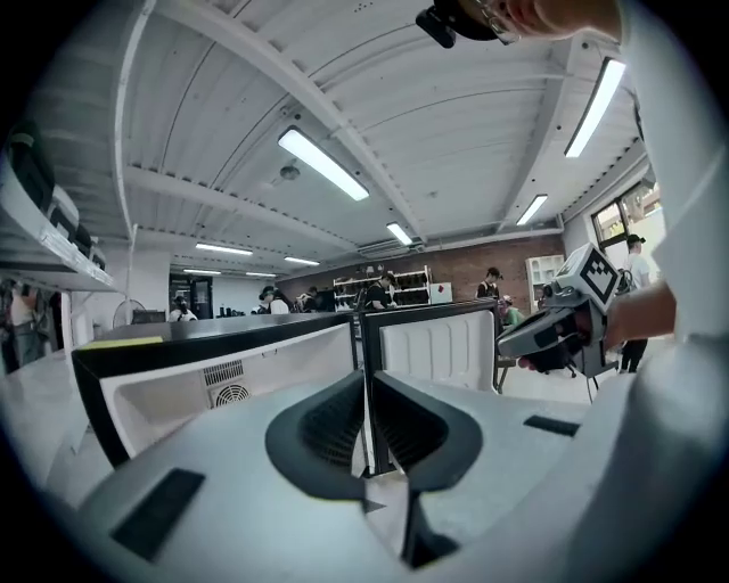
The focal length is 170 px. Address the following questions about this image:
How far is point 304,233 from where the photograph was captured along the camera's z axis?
3421 millimetres

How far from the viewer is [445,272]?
14.052 feet

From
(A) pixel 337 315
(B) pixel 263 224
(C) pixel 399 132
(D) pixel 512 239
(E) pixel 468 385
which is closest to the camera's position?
(A) pixel 337 315

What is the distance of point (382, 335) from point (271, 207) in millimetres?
3092

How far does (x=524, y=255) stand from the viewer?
346.5 cm

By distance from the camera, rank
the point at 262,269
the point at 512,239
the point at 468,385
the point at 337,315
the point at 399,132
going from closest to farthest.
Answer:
the point at 337,315 → the point at 468,385 → the point at 399,132 → the point at 512,239 → the point at 262,269

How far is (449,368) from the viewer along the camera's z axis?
1.318ft

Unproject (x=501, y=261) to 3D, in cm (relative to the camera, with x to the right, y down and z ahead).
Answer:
(344.6, -70.0, 372.9)

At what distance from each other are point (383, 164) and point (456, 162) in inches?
36.93

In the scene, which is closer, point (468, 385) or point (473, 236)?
point (468, 385)

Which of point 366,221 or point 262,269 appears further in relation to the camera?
point 262,269

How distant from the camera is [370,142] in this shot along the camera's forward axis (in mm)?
1504

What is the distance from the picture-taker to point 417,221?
3517 mm

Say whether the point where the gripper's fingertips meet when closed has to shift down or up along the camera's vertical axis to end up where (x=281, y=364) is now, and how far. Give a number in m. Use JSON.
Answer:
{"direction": "down", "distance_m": 0.152}

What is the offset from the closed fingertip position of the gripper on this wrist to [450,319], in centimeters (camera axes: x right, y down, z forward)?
(20.2, 2.4, 29.6)

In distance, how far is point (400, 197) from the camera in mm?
2508

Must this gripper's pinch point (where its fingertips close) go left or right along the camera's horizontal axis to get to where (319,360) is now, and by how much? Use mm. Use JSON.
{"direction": "left", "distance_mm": 124}

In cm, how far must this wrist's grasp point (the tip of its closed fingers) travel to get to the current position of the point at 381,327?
25.3

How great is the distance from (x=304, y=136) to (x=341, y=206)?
1.787 m

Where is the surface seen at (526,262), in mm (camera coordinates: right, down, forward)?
(4058, -666, 3425)

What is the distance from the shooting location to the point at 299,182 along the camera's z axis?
204.3 centimetres

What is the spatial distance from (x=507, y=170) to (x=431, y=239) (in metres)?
2.690

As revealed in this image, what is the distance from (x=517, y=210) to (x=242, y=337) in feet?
14.858

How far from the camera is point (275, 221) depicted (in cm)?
271.6

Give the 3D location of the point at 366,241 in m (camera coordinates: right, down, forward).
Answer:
(-0.022, -1.312, 4.730)

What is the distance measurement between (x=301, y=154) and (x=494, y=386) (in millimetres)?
1907
